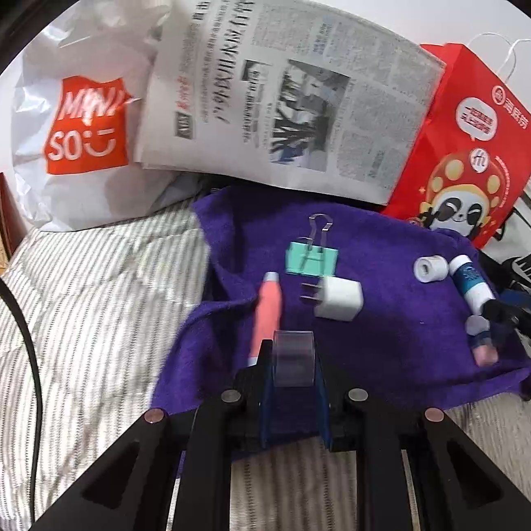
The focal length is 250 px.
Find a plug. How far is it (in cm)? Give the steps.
Pixel: (338, 301)
Edge pixels: (328, 318), (335, 277)
Size in pixels = √((335 - 328)² + (318 - 277)²) = 42 px
Real size ≈ 3.2 cm
Distance from the camera = focal length · real size / size in pixels = 250 · 3.2 / 42 = 19.0 cm
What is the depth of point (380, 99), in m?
0.186
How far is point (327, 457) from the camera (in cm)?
12.7
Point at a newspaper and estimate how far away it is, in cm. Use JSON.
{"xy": [288, 102], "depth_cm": 17.9}
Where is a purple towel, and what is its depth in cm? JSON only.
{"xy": [398, 339], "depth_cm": 19.7}
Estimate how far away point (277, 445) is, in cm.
12.7
